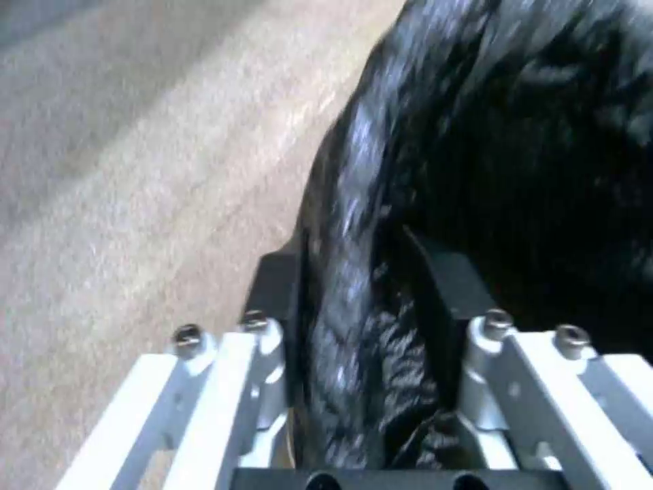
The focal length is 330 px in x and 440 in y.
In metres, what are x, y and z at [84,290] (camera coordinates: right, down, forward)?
(-0.226, 0.030, 0.308)

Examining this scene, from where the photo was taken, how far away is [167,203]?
34.9 centimetres

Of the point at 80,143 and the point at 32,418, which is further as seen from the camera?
the point at 80,143

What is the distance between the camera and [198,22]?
0.422m

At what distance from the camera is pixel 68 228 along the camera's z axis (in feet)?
1.045

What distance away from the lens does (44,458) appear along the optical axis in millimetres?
269

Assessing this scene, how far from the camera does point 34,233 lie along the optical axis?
0.310 metres

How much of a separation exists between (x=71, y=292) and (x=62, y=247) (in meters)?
0.036

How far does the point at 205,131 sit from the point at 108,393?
222 mm

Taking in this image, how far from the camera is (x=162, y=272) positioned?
330mm

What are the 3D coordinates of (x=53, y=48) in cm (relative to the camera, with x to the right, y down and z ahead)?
(-29.7, -16.1, 35.9)

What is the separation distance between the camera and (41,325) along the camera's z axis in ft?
0.960

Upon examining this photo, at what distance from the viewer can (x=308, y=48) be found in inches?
17.97

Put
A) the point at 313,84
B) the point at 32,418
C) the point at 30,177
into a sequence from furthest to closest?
the point at 313,84, the point at 30,177, the point at 32,418

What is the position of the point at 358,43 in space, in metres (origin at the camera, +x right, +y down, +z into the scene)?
(0.043, -0.221, 0.482)

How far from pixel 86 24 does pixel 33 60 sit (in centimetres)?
6.1

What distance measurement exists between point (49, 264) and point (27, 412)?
3.80 inches

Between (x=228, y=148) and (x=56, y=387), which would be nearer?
(x=56, y=387)

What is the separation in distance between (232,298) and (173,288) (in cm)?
5.7

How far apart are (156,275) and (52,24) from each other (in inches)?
9.66

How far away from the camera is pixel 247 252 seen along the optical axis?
35.7 cm

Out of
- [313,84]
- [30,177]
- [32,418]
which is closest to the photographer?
[32,418]
